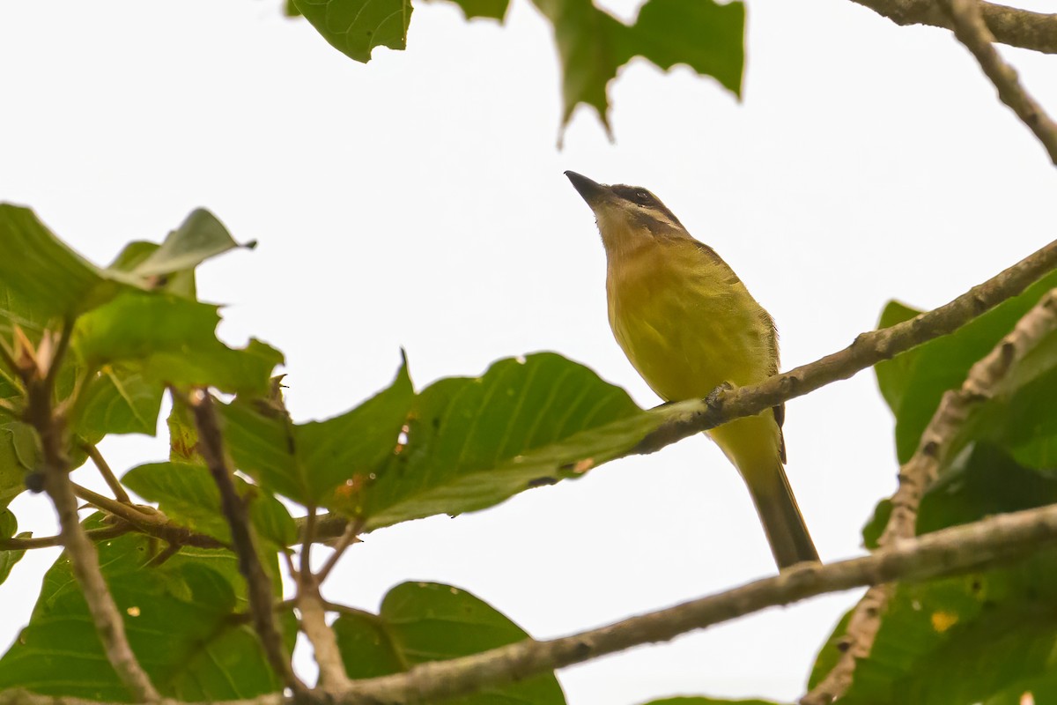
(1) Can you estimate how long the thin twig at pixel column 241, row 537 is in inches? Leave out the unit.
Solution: 3.8
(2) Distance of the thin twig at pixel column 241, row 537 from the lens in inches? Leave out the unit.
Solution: 20.4
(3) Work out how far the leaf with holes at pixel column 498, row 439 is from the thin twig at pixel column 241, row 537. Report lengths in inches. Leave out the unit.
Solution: 4.1
